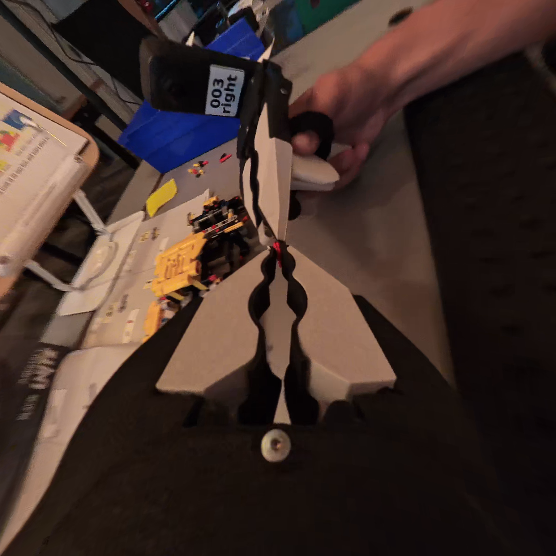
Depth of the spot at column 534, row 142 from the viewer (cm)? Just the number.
16.9
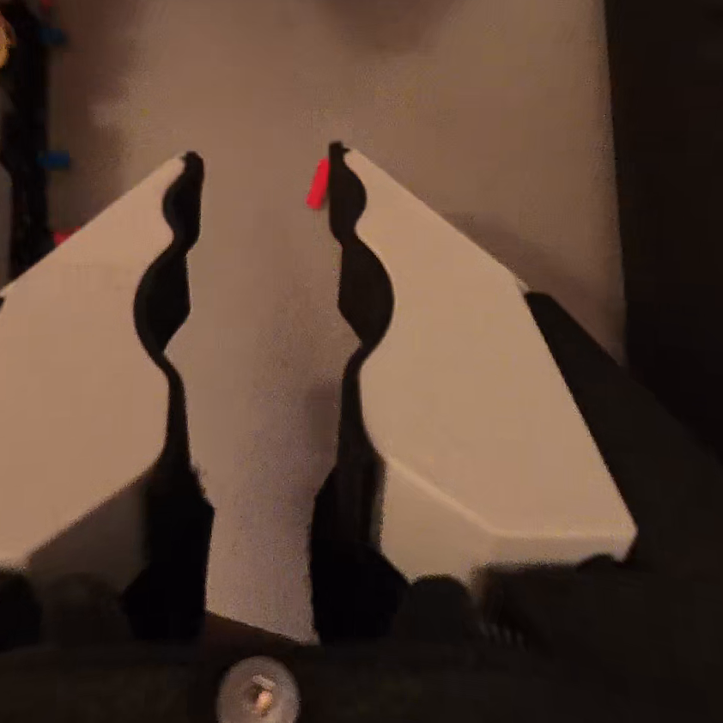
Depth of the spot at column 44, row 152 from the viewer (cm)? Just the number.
19.9
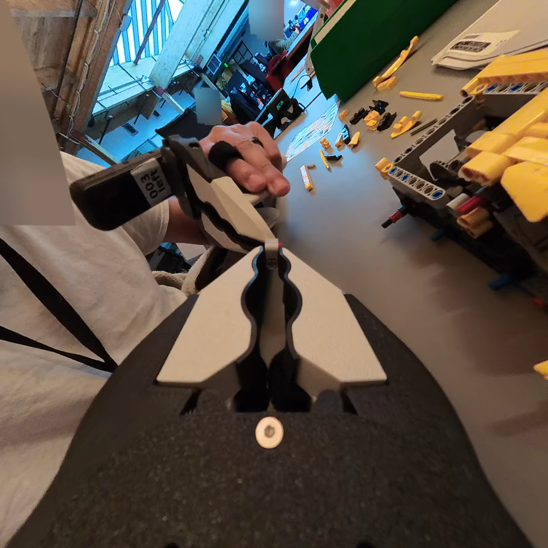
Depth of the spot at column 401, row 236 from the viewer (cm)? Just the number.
18.0
